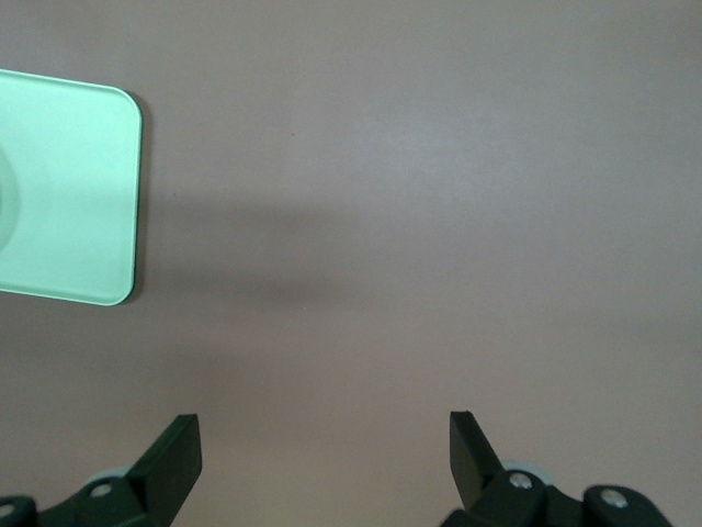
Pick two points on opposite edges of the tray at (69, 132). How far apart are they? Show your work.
Actual size ≈ 26.7 cm
Edge pixels: (62, 298), (71, 81)
Size in pixels = √((71 − 62)² + (298 − 81)²) = 217 px
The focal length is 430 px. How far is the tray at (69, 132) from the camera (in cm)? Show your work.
Distance from the camera = focal length × actual size / size in pixels = 430 × 26.7 / 217 = 52.9 cm
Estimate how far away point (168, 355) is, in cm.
55.9
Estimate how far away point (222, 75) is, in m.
0.489
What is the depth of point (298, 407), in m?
0.571
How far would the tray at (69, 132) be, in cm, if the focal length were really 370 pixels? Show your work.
Distance from the camera = focal length × actual size / size in pixels = 370 × 26.7 / 217 = 45.5 cm
